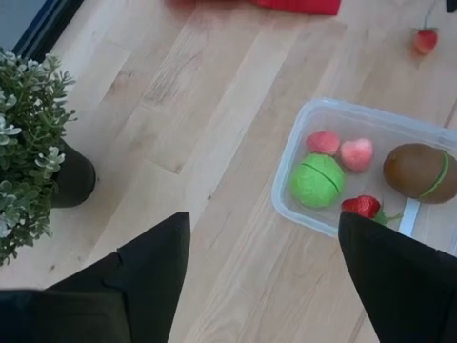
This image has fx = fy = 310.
### State whether the strawberry at (362, 206) appears left or right of the gripper.
(a) right
(b) left
a

### how far forward must the claw go to be level with the strawberry at (362, 206)
(a) 12.2in
(b) 22.9in
(c) 6.5in
c

